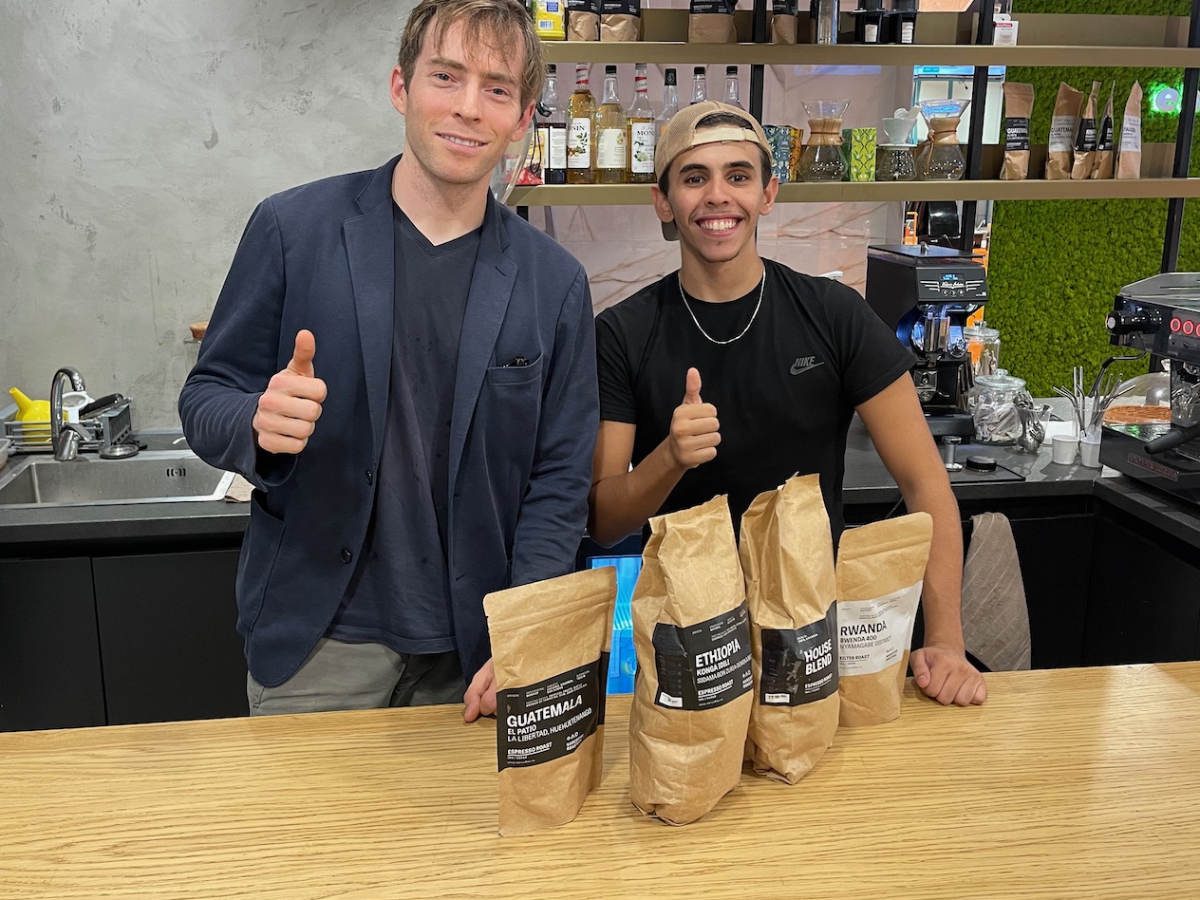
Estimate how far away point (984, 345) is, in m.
3.199
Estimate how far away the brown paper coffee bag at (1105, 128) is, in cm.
330.3
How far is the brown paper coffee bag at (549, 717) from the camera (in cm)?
108.0
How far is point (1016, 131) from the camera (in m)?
3.252
